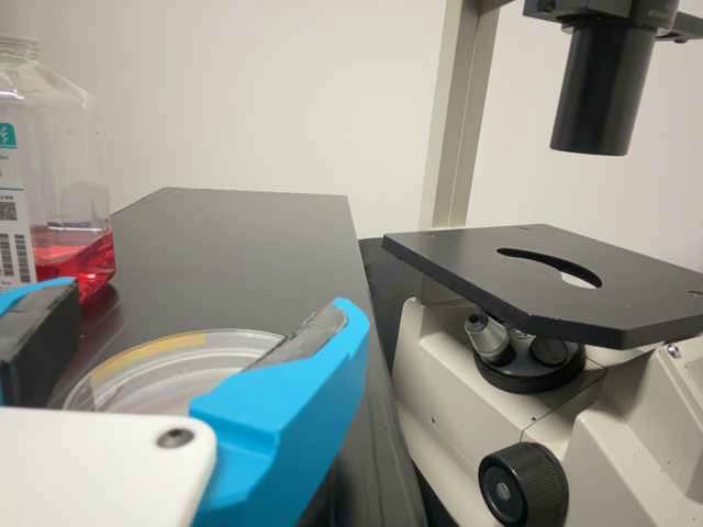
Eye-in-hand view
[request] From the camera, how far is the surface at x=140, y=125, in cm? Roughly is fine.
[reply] 104 cm
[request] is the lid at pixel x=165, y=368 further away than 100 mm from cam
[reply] Yes
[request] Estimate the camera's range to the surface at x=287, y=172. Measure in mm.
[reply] 1093 mm
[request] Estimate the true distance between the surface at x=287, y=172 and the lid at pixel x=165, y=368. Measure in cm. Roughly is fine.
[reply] 93 cm
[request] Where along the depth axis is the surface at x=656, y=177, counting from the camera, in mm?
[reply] 1033 mm
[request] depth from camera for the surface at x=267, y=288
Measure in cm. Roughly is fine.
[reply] 33 cm
